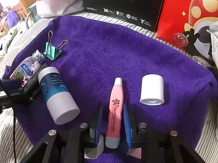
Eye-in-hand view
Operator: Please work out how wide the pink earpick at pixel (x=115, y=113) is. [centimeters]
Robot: ~1.5 centimeters
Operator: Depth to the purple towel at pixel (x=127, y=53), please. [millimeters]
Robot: ~157 millimeters
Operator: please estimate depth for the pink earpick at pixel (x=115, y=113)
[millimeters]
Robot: ~110 millimeters
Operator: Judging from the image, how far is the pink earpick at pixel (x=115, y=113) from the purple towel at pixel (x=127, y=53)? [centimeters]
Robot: ~9.4 centimeters
